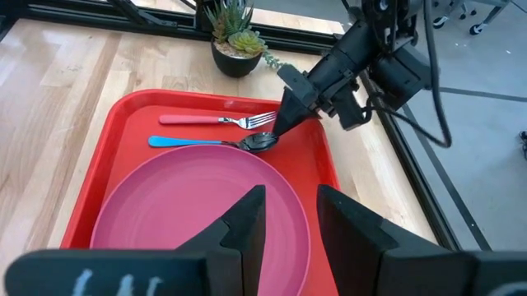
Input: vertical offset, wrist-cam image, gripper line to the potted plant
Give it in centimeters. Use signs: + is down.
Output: -6.2
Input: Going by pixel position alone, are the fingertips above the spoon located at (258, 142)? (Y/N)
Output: N
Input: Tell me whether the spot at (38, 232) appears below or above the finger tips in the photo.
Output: below
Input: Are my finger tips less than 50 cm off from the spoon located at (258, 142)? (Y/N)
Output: Y
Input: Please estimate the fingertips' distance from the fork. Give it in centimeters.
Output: 36.2
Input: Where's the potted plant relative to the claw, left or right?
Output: left
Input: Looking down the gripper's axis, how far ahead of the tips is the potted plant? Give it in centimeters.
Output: 42.6
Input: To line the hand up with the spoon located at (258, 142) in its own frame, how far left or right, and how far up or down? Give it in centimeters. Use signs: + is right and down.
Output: [-2.0, 8.3]
